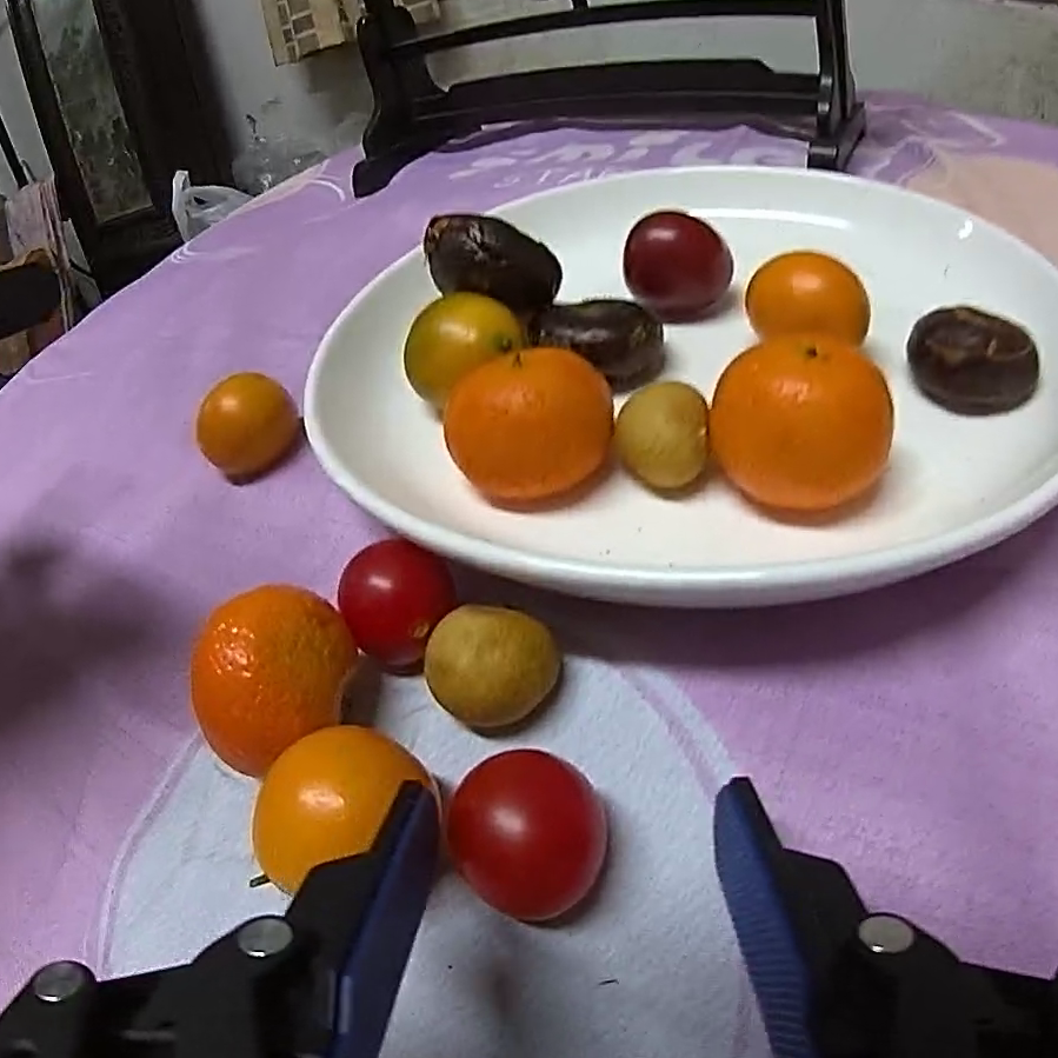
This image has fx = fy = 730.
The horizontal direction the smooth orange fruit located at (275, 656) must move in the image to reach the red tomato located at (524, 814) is right.
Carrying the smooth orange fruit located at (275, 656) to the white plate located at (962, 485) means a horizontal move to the right in the frame.
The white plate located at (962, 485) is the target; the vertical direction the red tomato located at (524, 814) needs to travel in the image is up.
